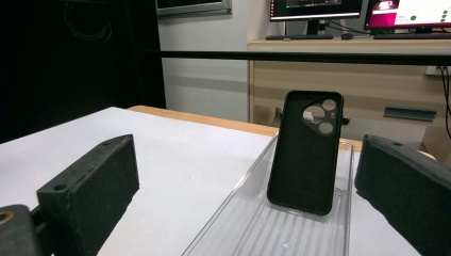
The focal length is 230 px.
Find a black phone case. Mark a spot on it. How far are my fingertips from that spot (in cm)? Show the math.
Where the fingertips would meet: at (243, 145), depth ≈ 11.2 cm
Black phone case: at (301, 184), depth ≈ 29.4 cm
Ahead = object depth - fingertip depth = 29.4 - 11.2 = 18.2 cm
Right of the fingertips ≈ 8.9 cm
Down from the fingertips ≈ 6.2 cm
Straight-line distance = √(ahead² + right² + down²) = √(18.2² + 8.9² + 6.2²) = 21.2 cm
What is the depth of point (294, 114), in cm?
33.2
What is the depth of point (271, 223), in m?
0.270
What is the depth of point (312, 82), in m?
1.405
